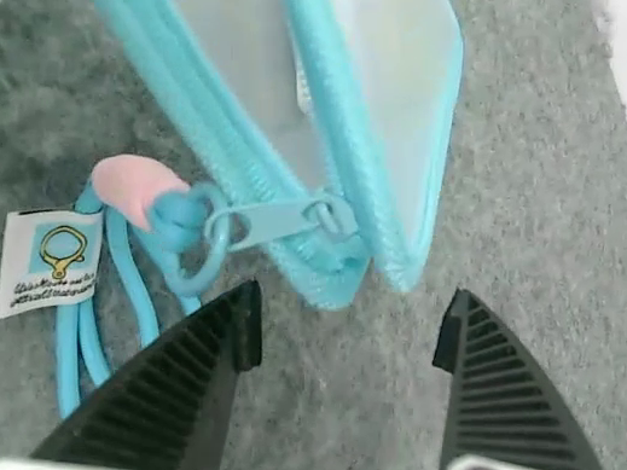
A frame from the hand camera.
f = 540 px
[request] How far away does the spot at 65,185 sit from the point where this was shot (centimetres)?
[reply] The camera is 16.6 cm from the spot at 65,185.
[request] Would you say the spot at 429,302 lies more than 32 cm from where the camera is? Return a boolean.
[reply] false
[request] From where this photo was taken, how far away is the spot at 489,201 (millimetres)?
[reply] The camera is 260 mm from the spot at 489,201.
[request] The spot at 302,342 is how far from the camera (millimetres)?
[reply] The camera is 202 mm from the spot at 302,342.
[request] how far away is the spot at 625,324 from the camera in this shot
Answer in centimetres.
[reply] It's about 30.3 cm away.
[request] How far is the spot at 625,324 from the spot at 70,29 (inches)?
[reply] roughly 11.9 in
